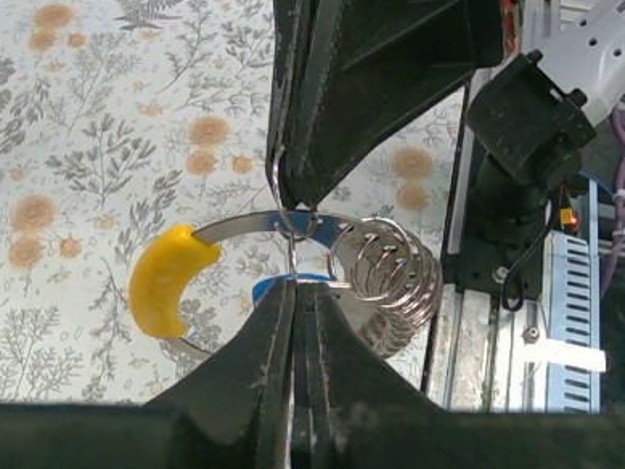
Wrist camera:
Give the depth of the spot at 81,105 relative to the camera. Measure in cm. Roughly 63.9 cm.
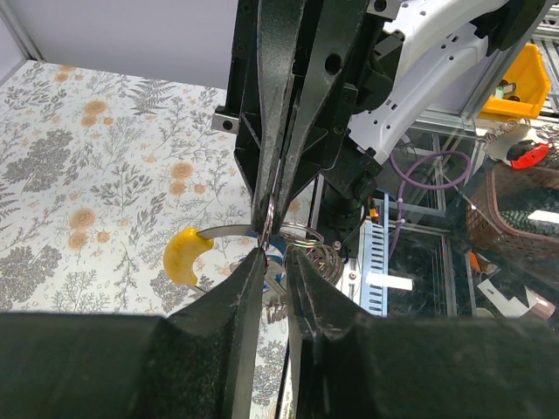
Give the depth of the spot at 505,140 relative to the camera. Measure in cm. Roughly 69.6 cm.
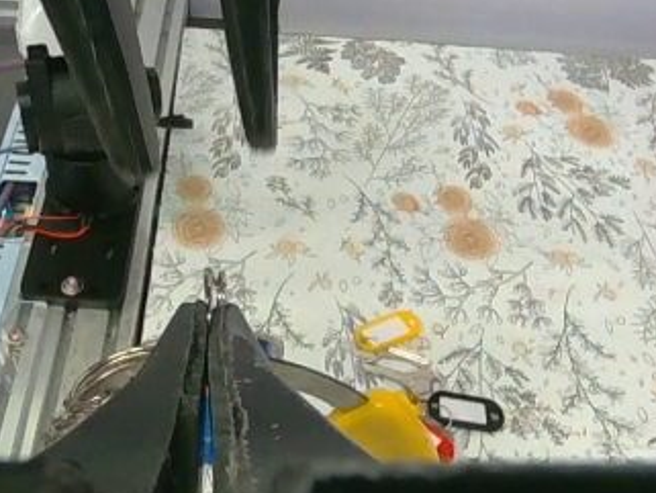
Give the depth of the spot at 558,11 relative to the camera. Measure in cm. Roughly 83.4 cm.
